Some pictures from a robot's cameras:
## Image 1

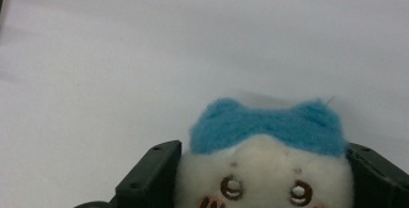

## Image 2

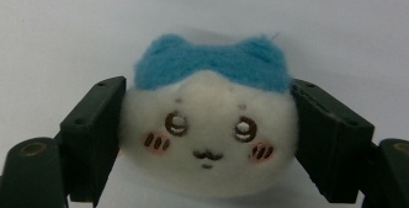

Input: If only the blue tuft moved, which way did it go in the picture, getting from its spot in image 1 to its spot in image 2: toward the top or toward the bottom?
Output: toward the top
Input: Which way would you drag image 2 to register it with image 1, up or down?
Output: down
